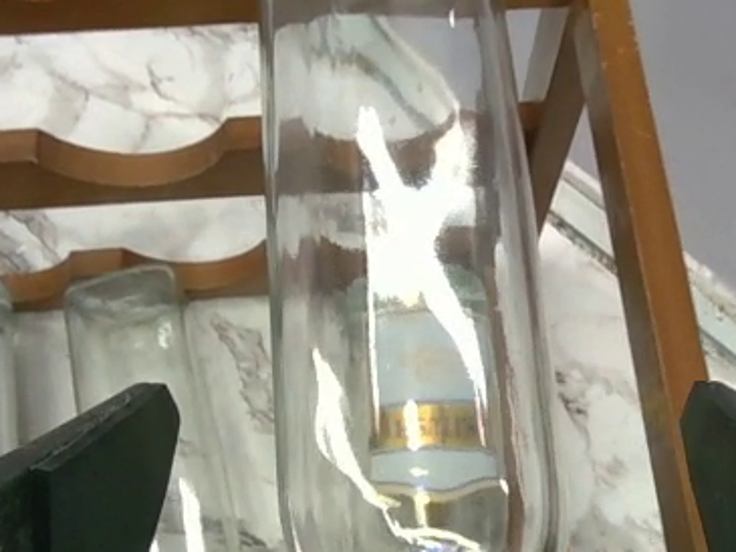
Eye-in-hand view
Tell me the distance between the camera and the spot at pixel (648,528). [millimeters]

The z-distance from the camera to the spot at pixel (648,528) is 424 millimetres.

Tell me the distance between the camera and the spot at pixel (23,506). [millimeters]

The z-distance from the camera to the spot at pixel (23,506) is 101 millimetres.

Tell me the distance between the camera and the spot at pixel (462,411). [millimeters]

The z-distance from the camera to the spot at pixel (462,411) is 170 millimetres.

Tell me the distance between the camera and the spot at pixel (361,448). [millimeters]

The z-distance from the camera to the spot at pixel (361,448) is 167 millimetres.

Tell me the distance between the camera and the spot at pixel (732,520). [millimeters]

The z-distance from the camera to the spot at pixel (732,520) is 117 millimetres.

